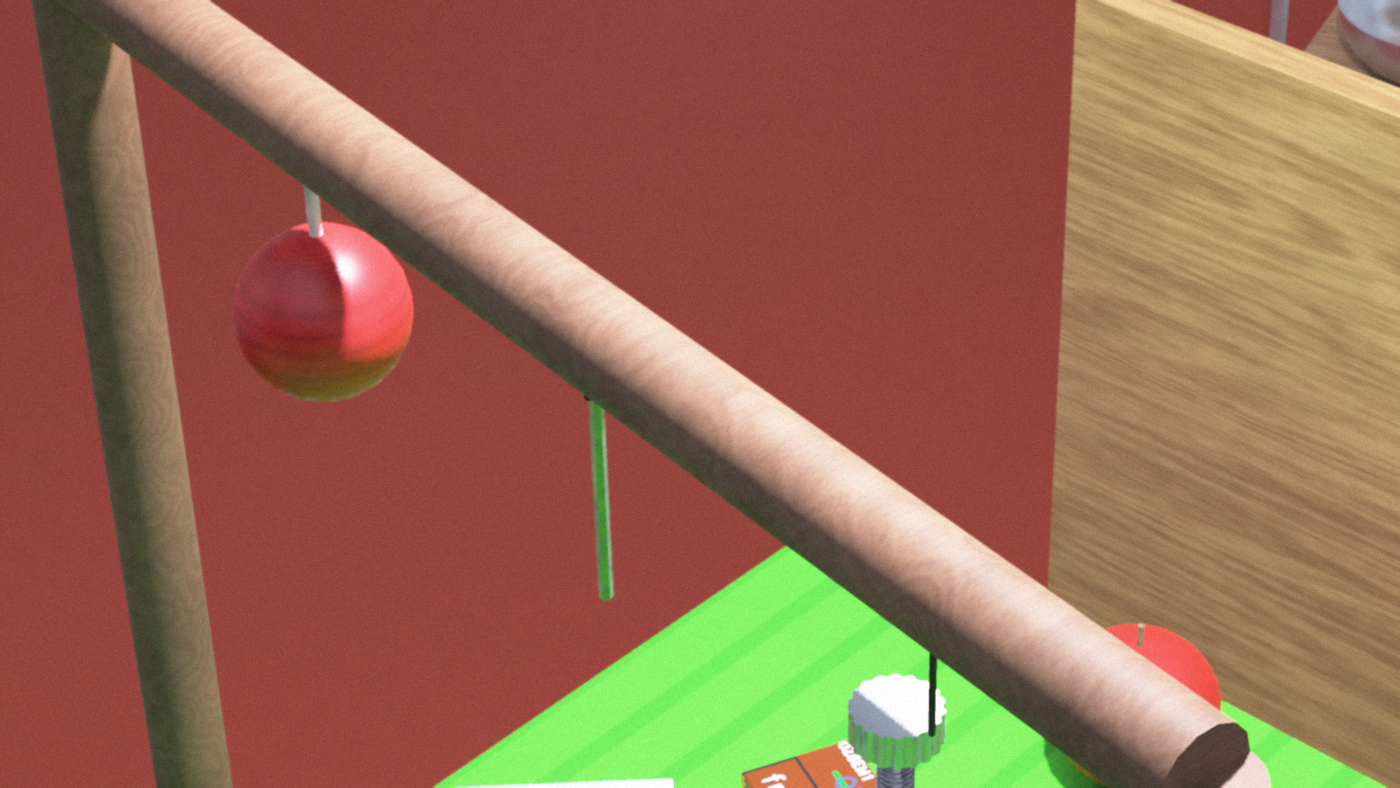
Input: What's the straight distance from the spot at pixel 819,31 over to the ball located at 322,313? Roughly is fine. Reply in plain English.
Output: Just about 2.6 metres.
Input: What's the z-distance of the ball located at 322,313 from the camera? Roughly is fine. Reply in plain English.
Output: 0.8 metres.
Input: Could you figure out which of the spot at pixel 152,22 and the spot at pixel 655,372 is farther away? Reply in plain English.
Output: The spot at pixel 152,22 is the more distant one.
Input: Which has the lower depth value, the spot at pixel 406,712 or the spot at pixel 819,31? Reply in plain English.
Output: The spot at pixel 406,712 is closer.
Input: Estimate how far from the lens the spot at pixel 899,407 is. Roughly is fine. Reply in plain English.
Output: Around 2.8 metres.
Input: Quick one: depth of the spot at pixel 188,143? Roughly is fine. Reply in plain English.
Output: Roughly 3.2 metres.
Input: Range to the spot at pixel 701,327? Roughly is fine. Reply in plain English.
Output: It's roughly 2.9 metres from the lens.
